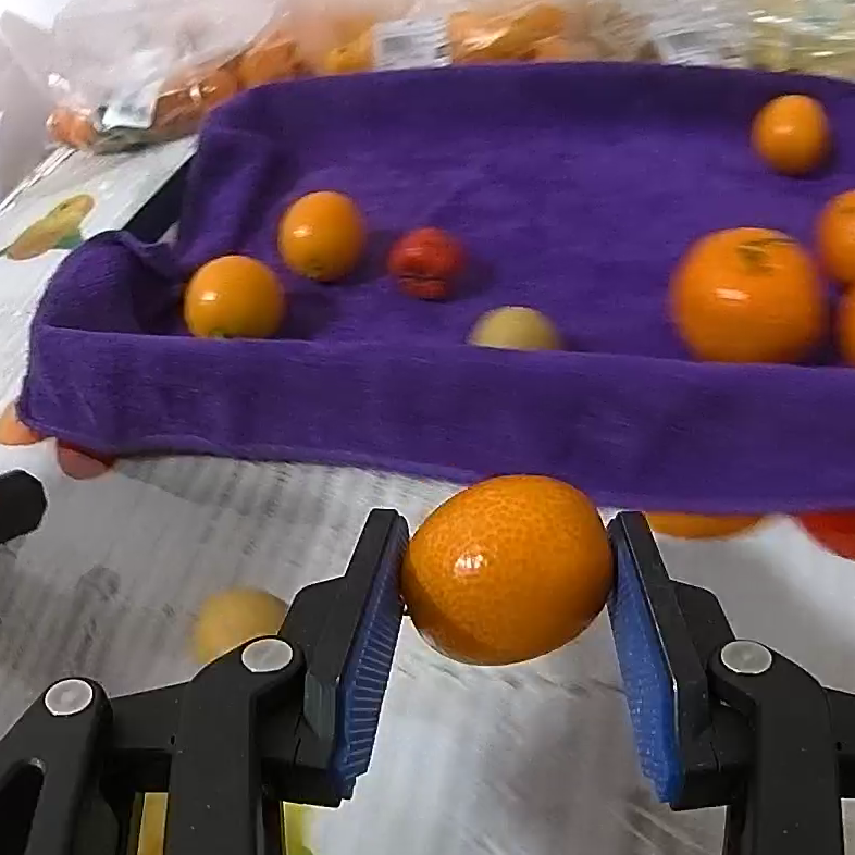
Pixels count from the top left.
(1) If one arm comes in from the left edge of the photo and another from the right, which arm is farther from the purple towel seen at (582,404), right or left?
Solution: left
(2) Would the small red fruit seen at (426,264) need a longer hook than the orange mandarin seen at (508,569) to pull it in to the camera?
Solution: yes
